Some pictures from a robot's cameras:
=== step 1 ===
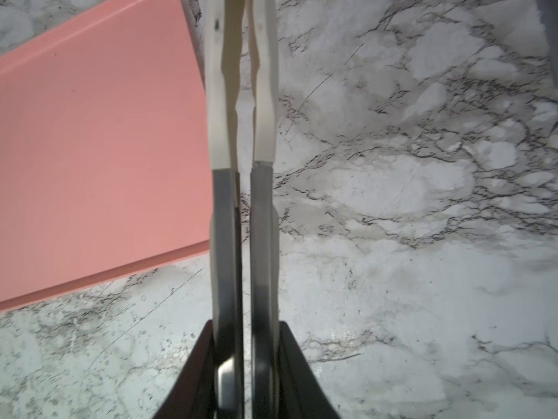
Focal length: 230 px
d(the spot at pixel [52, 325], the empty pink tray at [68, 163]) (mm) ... 180
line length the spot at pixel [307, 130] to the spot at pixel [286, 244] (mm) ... 105
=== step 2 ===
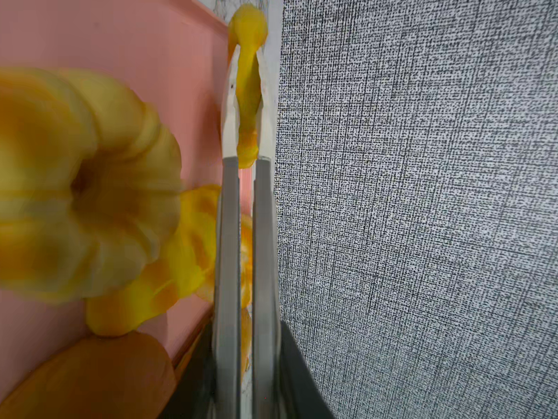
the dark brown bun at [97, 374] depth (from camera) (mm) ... 101
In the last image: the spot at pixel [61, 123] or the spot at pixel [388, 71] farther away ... spot at pixel [388, 71]
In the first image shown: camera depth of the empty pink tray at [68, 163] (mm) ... 236
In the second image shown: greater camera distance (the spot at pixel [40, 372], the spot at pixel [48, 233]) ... spot at pixel [40, 372]
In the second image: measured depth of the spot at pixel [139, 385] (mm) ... 114
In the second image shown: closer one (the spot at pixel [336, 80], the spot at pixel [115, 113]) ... spot at pixel [115, 113]
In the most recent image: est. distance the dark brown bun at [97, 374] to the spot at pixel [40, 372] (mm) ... 24
